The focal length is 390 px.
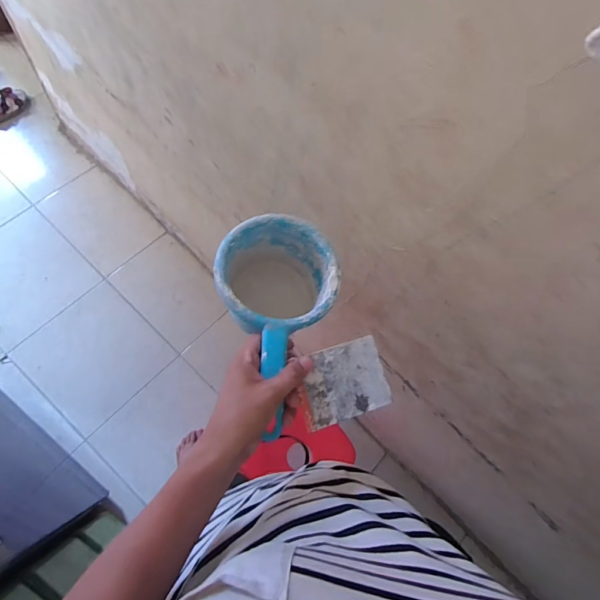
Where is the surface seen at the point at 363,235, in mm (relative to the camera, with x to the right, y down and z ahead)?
(105, -106, 653)

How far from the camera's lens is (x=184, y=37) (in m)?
0.633

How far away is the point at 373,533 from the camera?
14.43 inches

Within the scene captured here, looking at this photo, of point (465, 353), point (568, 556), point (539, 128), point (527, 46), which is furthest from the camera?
point (568, 556)

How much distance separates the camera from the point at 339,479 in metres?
0.460

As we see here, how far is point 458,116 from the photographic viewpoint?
0.397 m

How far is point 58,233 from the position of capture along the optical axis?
1.536 m

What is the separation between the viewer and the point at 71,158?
5.665 feet

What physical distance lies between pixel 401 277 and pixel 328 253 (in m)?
0.224

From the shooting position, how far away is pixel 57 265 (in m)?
1.545

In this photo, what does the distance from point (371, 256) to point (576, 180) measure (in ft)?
1.131

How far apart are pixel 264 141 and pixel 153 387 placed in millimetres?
1094

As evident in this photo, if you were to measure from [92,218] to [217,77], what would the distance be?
1.184m

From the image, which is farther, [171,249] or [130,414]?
[171,249]

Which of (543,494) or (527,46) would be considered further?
(543,494)

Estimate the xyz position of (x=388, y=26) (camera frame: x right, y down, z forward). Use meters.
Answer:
(0.086, -0.267, 0.384)

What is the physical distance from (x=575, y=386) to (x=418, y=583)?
0.383 metres

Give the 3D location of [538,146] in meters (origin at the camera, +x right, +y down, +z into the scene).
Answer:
(0.218, -0.141, 0.362)

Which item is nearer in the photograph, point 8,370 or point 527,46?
point 527,46

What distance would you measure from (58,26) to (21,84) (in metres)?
1.007

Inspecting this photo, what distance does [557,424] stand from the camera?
656 mm

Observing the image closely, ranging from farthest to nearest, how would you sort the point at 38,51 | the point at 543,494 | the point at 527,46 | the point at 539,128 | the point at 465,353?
the point at 38,51 → the point at 543,494 → the point at 465,353 → the point at 539,128 → the point at 527,46

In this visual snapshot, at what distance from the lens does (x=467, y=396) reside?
0.769 m
